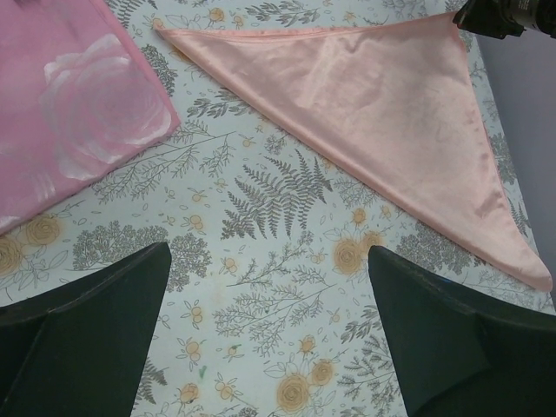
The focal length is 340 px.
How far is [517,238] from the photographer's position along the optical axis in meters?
0.555

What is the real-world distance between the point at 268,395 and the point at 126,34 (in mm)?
414

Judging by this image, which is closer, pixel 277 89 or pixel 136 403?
pixel 136 403

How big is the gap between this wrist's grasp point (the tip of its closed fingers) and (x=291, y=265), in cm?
25.6

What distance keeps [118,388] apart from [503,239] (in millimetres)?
609

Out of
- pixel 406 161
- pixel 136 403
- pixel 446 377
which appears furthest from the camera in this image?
pixel 406 161

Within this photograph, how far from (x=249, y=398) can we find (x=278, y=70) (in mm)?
385

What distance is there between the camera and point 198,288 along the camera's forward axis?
0.358 metres

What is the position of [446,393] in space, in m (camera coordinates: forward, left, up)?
(0.084, -0.044, -0.045)

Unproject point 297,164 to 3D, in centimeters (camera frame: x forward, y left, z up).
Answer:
(42.1, -3.2, 5.8)

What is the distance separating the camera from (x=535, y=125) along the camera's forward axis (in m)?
0.568

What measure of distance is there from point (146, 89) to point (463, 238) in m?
0.477

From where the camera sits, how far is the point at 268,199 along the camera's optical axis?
0.400 m

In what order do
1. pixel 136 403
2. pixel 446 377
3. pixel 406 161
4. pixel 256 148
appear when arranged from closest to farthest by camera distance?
pixel 446 377
pixel 136 403
pixel 256 148
pixel 406 161

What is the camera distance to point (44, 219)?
1.033ft

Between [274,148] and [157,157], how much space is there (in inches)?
5.33

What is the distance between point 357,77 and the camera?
0.474 m

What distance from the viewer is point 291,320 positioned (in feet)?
1.285

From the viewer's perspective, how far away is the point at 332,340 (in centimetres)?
40.8

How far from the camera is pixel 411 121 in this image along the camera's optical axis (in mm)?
500

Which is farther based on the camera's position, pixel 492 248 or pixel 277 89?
pixel 492 248

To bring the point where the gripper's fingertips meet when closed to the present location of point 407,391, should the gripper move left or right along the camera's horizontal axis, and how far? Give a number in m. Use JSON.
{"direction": "right", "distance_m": 0.045}

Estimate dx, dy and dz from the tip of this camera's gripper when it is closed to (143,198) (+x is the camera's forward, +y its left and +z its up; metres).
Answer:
(0.200, 0.130, 0.032)

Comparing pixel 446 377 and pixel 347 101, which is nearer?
pixel 446 377

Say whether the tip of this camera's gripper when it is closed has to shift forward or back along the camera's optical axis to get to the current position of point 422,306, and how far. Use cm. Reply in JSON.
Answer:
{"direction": "back", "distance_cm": 5.2}

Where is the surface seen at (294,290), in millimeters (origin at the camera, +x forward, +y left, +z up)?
(398, -28, -92)

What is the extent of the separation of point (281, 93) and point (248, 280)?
231 millimetres
